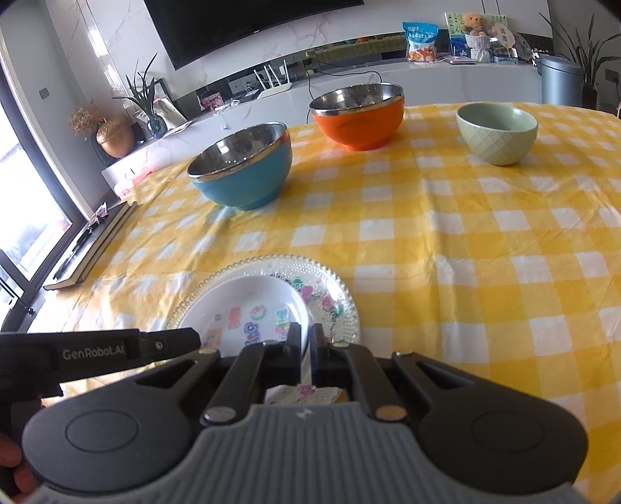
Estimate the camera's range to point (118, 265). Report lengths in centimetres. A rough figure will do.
I'd estimate 37 cm.
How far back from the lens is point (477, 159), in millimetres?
The depth is 285 mm.
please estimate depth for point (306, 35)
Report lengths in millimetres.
1327 mm.
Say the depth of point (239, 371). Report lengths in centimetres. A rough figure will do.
Roughly 8 cm.
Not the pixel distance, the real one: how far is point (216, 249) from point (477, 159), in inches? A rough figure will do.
I'd say 13 in.
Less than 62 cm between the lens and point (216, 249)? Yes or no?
yes
